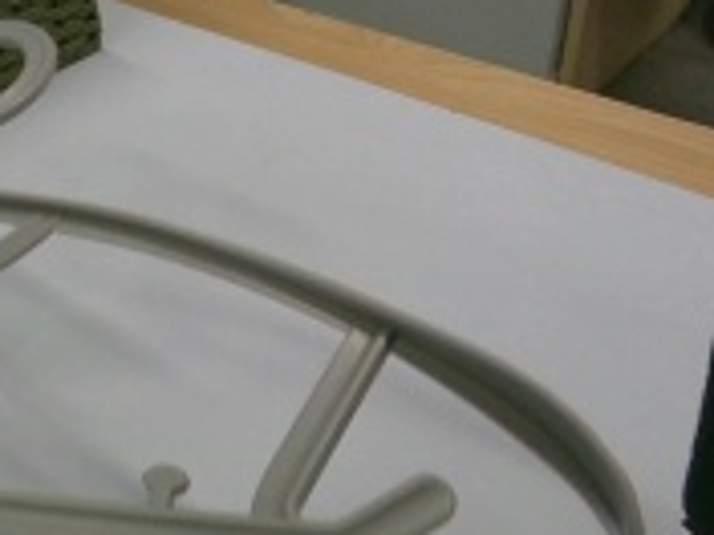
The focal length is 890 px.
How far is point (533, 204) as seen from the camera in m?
0.418

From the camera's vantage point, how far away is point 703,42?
1886 millimetres

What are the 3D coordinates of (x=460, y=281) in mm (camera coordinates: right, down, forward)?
(41, 6, 374)

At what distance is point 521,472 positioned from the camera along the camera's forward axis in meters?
0.299

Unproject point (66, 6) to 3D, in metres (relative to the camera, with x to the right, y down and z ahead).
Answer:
(-0.173, -0.156, 0.510)

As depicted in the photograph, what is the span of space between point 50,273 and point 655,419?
245mm

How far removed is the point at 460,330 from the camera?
1.151ft

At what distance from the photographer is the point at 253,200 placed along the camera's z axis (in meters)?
0.416

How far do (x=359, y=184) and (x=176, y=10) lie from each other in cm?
27.0

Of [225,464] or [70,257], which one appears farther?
[70,257]

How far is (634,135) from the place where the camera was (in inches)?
19.79

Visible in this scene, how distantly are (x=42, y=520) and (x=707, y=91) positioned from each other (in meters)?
1.682

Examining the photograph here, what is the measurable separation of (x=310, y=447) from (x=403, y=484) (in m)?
0.034

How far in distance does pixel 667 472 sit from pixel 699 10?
190.9 centimetres

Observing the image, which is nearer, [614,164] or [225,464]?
[225,464]

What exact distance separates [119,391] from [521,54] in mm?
1398

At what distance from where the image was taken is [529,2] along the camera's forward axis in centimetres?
154.7

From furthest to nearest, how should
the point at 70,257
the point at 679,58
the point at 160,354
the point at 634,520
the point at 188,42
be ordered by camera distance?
the point at 679,58
the point at 188,42
the point at 70,257
the point at 160,354
the point at 634,520

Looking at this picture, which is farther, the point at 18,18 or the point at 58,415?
the point at 18,18

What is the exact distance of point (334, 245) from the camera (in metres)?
0.392

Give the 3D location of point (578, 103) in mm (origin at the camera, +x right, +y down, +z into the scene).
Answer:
(122, -92, 528)

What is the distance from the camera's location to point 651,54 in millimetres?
1848

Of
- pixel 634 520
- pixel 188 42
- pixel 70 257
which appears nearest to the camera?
pixel 634 520
